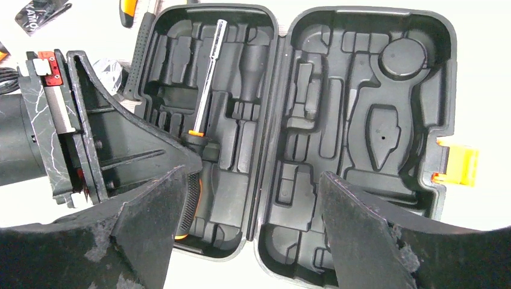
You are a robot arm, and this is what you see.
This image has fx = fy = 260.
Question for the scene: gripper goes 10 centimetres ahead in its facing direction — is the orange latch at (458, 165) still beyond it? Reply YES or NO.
NO.
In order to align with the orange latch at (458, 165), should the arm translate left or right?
Right.
